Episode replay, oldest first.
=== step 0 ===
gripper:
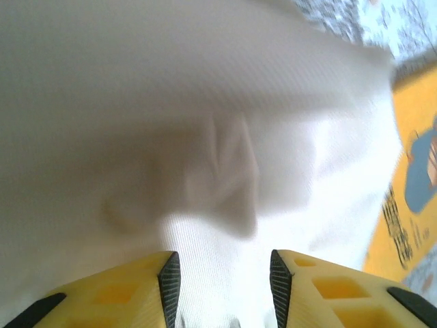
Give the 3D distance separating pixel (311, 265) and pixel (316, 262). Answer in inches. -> 0.1
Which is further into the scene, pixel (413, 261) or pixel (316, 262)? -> pixel (413, 261)
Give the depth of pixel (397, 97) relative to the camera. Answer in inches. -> 6.6
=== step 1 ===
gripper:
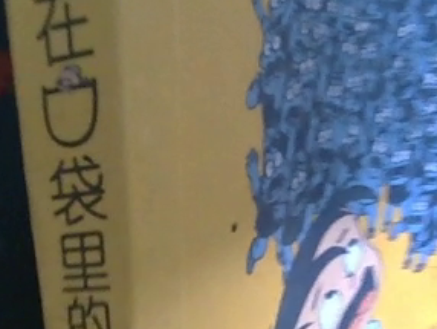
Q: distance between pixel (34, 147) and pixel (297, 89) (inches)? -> 1.5
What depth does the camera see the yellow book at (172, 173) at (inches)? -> 2.6
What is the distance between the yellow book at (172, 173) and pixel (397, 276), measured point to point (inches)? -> 2.8
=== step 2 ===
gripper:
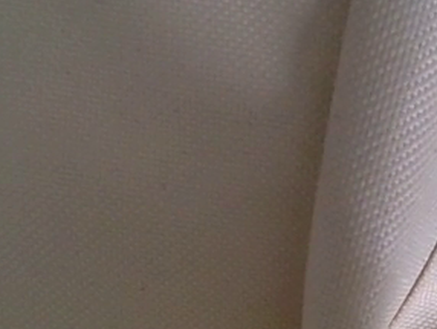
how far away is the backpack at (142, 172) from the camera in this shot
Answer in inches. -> 4.3
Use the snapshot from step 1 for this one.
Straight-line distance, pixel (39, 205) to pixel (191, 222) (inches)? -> 0.6
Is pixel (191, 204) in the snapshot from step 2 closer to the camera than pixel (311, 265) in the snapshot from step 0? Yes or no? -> no
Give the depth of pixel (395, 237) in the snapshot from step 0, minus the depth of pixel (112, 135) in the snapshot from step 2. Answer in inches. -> 3.3
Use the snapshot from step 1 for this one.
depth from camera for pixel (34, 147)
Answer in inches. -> 2.4
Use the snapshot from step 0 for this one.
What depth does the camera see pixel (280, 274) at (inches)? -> 3.2
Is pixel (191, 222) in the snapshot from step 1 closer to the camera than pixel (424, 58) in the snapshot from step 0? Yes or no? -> yes
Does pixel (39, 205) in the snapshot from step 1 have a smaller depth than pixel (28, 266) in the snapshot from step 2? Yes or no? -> yes
